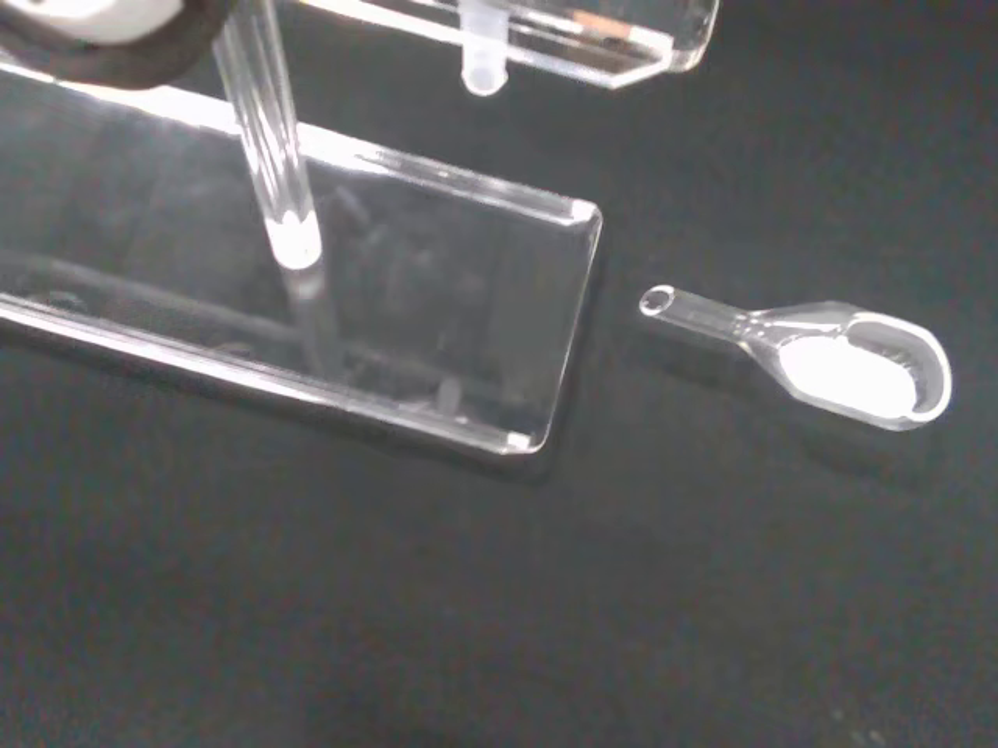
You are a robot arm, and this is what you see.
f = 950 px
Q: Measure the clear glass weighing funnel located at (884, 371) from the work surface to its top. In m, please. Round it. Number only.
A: 0.02
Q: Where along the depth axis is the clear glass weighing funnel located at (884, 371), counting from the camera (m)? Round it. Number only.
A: 0.33
